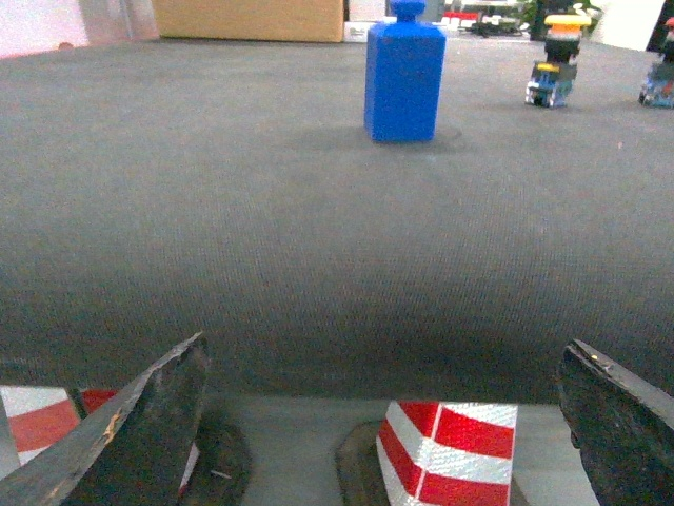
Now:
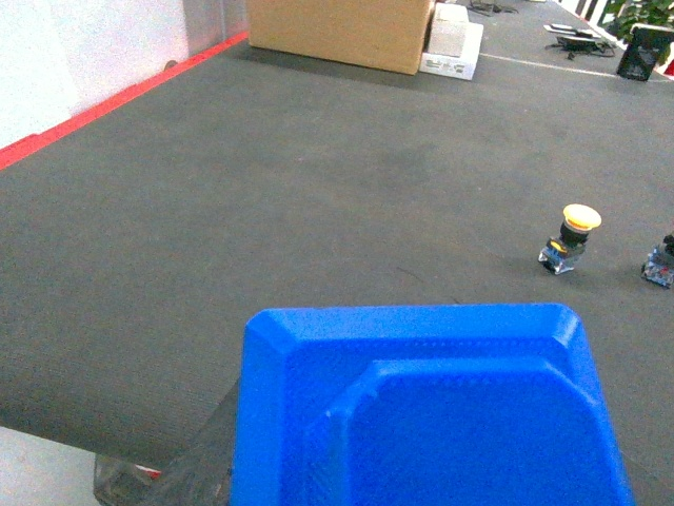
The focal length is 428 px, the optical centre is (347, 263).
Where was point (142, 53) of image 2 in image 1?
[24, 19]
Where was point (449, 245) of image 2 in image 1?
hidden
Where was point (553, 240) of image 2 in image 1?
[540, 63]
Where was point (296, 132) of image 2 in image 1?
[217, 65]
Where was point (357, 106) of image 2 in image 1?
[284, 55]
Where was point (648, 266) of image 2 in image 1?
[647, 89]
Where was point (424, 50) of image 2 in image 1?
[346, 19]
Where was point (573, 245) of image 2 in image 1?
[564, 60]
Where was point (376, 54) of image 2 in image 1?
[297, 25]
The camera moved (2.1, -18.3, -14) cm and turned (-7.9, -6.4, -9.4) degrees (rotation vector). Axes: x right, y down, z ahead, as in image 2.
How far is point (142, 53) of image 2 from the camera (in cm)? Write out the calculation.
Match in image 1: (24, 19)
Lens distortion: small
Corrected for the turn = (24, 19) rotated by (7.9, 6.4, 9.4) degrees = (115, -93)
Parallax in y = -93 - 53 = -146 px
Pixels from centre = -93 - 263 = -356 px
Depth = (focal length * move down - pixels from centre * move ahead) / parallax = (428 * (-18.3) - (-356) * (-14)) / (-146) = (-7832.4 - 4984) / (-146) = -12816.4 / (-146) = 87.8 cm
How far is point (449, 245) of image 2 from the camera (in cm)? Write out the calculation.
Match in image 1: hidden, so can't triangulate
Depth ~ 53.7 cm
